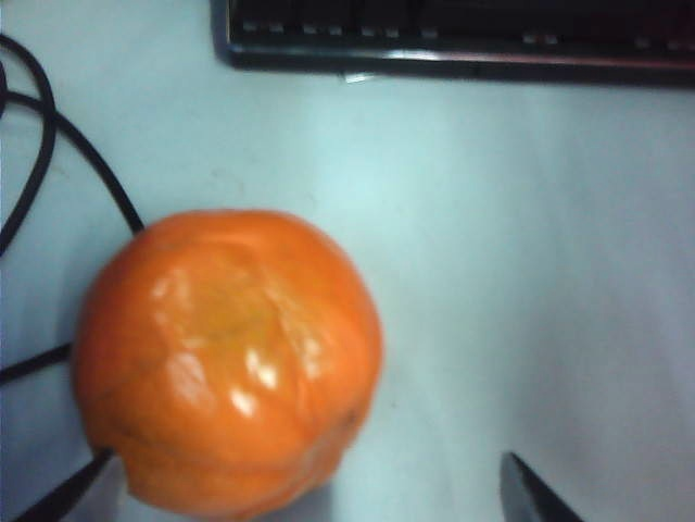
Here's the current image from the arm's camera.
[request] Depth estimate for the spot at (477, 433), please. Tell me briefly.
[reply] In this image, the depth of the spot at (477, 433) is roughly 17.7 centimeters.
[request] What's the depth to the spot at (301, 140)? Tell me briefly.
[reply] The distance between the lens and the spot at (301, 140) is 20.5 centimeters.
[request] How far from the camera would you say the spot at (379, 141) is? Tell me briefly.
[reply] Looking through the camera, the spot at (379, 141) is about 21.1 centimeters away.
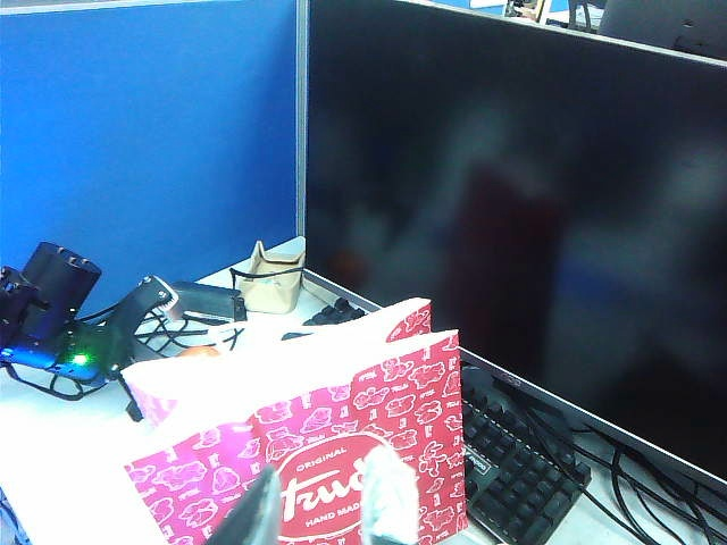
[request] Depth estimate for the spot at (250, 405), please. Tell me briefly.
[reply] In this image, the depth of the spot at (250, 405) is roughly 36.2 centimeters.
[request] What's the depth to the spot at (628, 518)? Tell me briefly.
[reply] The distance between the lens and the spot at (628, 518) is 57.2 centimeters.
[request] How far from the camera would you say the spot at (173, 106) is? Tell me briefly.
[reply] Looking through the camera, the spot at (173, 106) is about 72.9 centimeters away.
